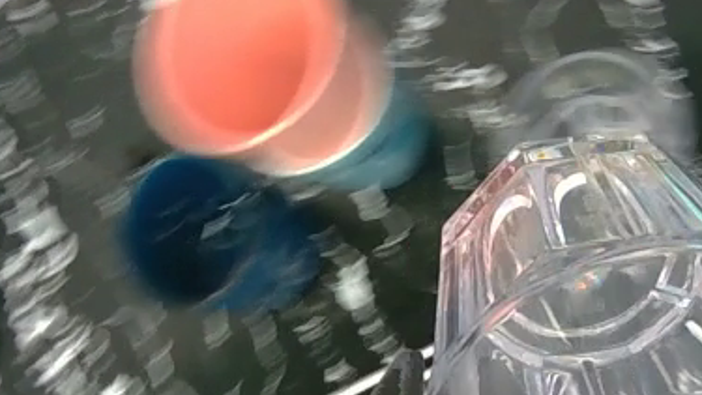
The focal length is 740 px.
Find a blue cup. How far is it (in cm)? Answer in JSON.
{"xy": [212, 236], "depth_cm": 46.0}
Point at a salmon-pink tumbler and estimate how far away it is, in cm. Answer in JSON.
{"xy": [257, 72], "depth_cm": 34.1}
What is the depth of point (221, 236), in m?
0.46
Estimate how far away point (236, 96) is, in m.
0.33
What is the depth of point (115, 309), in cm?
49.9
